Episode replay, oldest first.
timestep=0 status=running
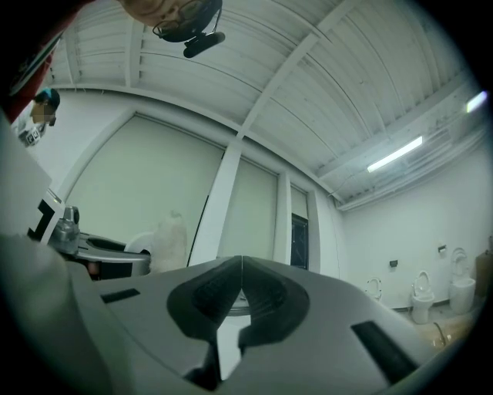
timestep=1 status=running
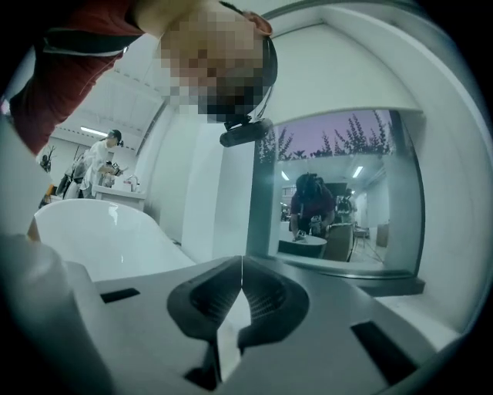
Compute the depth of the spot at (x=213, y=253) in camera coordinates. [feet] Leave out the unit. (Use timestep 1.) 1.1
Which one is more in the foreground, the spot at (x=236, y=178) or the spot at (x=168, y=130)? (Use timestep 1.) spot at (x=236, y=178)
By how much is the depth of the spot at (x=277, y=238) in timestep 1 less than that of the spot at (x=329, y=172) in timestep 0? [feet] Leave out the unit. 3.9
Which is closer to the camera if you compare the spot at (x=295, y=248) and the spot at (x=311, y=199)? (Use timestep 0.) spot at (x=295, y=248)
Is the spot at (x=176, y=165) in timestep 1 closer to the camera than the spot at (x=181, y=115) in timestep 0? yes
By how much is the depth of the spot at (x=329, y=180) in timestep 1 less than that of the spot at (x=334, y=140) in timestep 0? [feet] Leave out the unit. 3.2
